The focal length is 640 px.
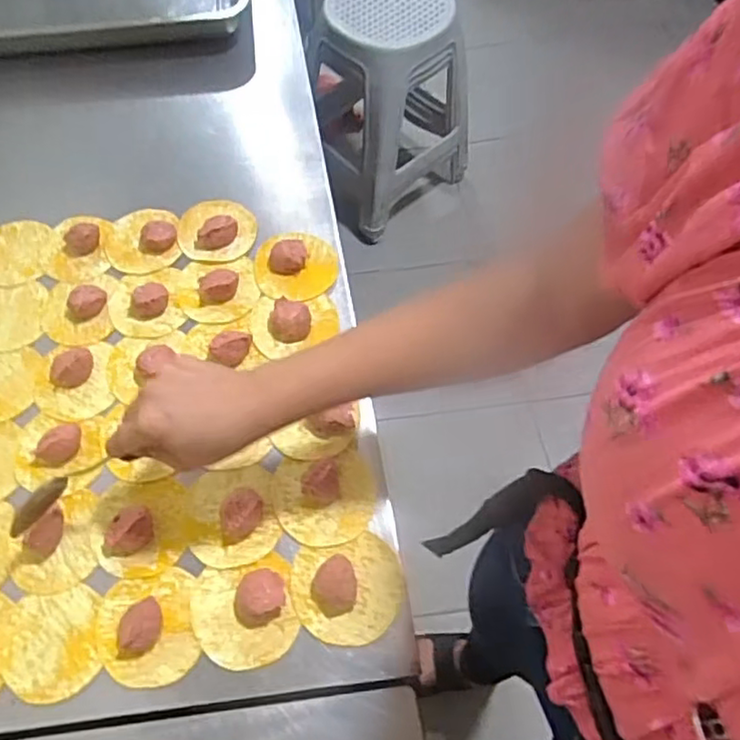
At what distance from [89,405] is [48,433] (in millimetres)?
44

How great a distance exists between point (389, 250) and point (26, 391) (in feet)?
3.83

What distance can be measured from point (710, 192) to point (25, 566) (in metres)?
0.52

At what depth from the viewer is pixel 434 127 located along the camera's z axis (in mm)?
1659

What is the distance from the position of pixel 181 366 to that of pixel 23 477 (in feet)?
0.69

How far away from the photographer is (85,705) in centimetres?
45.6

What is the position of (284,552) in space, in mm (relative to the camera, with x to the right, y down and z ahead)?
(-72, 141, 514)

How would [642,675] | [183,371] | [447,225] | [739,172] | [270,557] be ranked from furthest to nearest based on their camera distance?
[447,225] → [270,557] → [183,371] → [642,675] → [739,172]

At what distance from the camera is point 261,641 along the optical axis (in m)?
0.48

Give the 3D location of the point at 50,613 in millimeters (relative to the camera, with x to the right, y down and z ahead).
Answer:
(-248, 185, 482)

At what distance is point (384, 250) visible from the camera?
161.8cm

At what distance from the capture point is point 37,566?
0.49 metres

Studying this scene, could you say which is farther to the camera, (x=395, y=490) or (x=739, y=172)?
(x=395, y=490)

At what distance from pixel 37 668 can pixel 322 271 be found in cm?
41.2

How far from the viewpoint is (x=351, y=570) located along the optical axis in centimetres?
49.2

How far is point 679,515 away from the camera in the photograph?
22.2 centimetres

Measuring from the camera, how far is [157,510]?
521 millimetres

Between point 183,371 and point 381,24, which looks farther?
point 381,24

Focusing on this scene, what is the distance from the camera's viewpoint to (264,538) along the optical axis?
0.52m

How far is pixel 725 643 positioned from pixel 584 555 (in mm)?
158

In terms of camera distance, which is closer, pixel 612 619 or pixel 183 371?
pixel 612 619

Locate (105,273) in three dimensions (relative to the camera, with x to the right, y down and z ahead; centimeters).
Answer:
(-27.2, -10.1, 62.0)

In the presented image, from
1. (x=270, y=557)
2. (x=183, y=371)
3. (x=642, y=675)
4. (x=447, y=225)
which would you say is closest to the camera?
(x=642, y=675)
